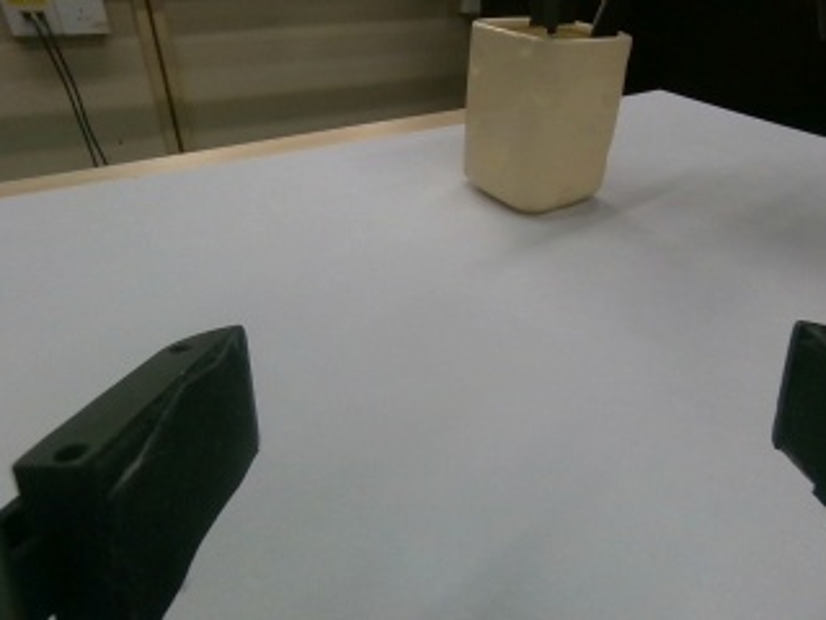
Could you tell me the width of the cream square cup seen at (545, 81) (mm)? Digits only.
96
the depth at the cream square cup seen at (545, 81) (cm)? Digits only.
32.0
